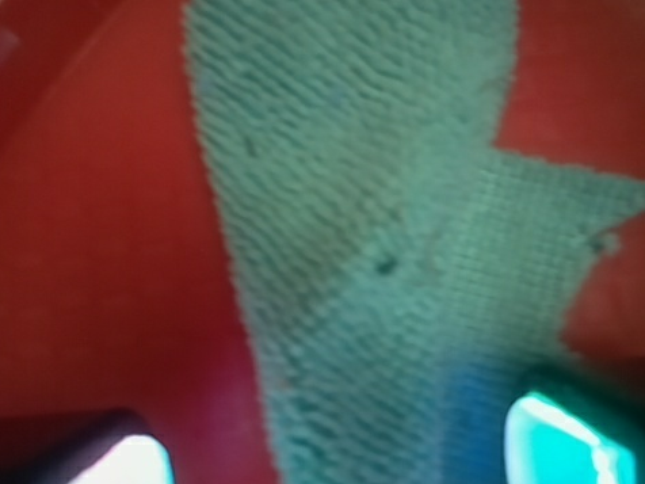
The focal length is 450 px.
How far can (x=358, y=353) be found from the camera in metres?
0.097

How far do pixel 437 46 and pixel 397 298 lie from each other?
0.061 m

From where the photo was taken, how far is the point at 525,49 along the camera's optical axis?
109mm

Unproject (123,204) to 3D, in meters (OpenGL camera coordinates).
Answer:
(-0.046, 0.009, -0.105)

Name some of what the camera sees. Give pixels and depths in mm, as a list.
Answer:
- cloth (386, 259): 98 mm
- red tray (75, 259): 104 mm

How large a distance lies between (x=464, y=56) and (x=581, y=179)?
0.134 feet

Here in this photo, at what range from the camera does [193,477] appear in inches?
3.78

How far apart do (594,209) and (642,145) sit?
0.83 inches

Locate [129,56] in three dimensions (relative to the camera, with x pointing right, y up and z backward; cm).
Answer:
(-4.7, 4.5, -11.0)

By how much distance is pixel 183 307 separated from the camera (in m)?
0.102

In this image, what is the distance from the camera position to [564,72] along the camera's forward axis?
108mm

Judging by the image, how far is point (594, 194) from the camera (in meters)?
0.104

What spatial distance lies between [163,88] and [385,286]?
0.070 m

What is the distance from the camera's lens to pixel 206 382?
99 mm

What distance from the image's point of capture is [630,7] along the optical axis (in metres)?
0.109
